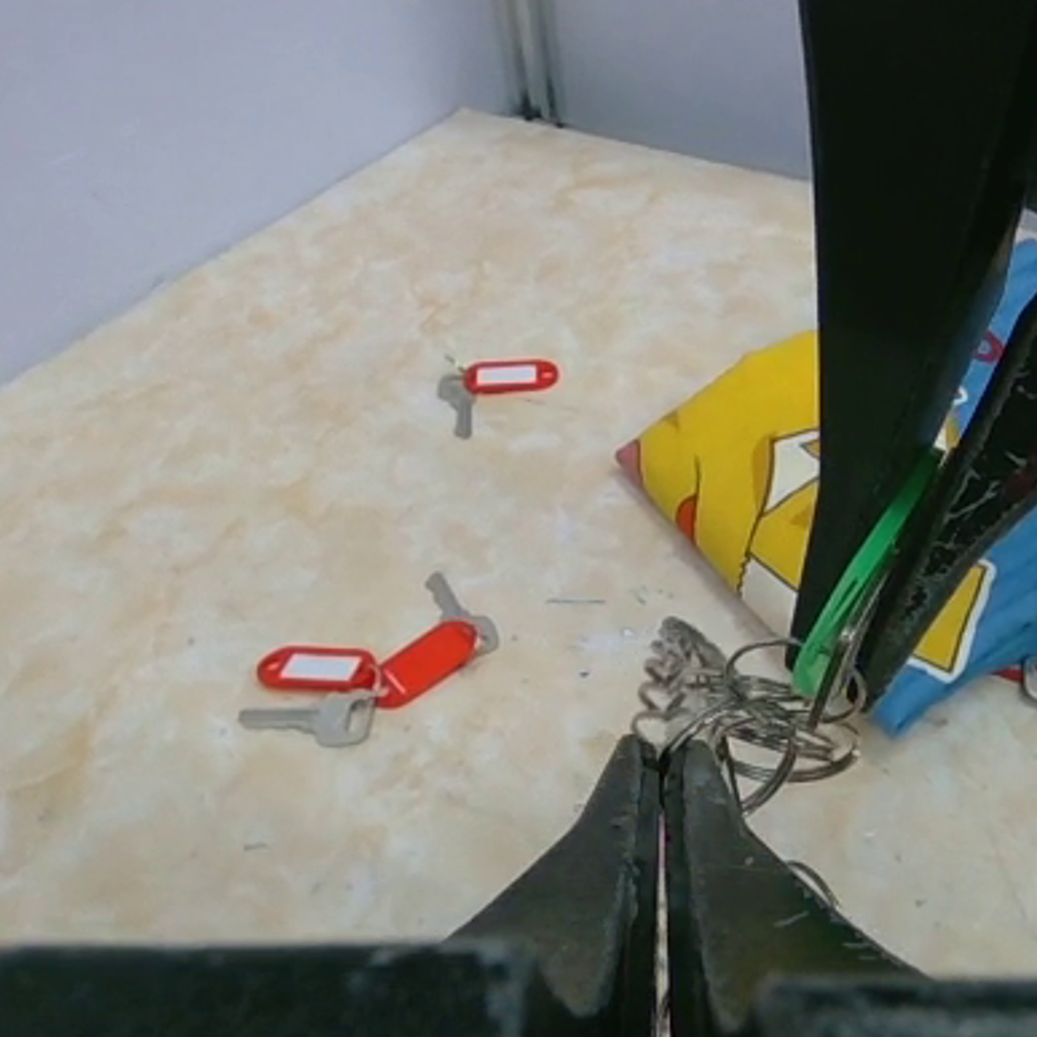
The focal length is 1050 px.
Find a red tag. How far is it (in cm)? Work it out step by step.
Position in the image: (491, 376)
Edge pixels: (464, 379), (557, 371)
Apparent size = sqrt((557 - 464)^2 + (379 - 371)^2) = 93 px
Actual size ≈ 4.8 cm
Distance from the camera = focal length * actual size / apparent size = 1050 * 4.8 / 93 = 54.2 cm
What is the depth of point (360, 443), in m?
0.510
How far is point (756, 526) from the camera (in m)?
0.418
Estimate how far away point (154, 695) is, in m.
0.411
